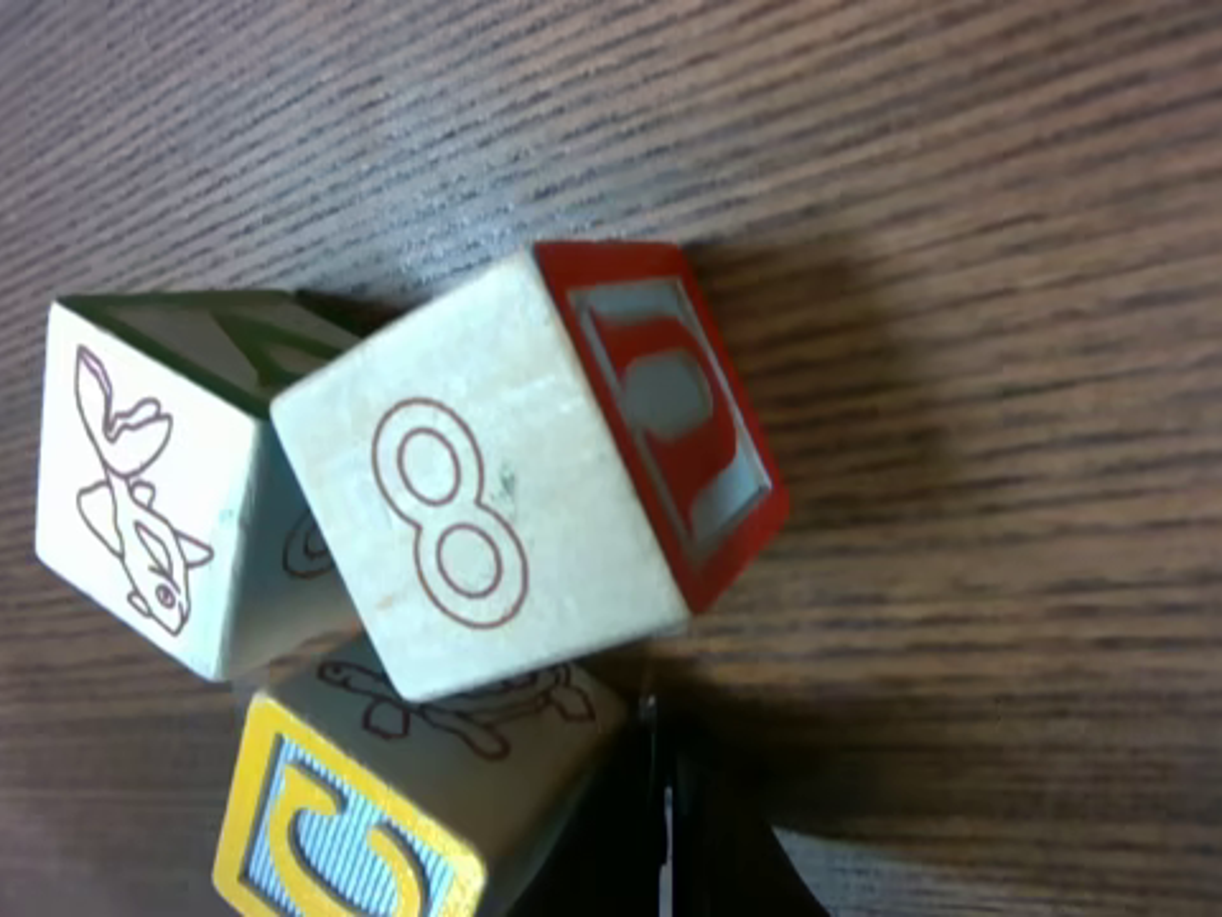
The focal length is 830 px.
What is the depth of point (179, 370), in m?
0.07
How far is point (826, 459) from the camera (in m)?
0.08
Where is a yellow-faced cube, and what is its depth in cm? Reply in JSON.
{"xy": [398, 798], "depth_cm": 7.4}
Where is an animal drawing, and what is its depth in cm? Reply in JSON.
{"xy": [159, 551], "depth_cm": 8.0}
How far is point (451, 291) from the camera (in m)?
0.06
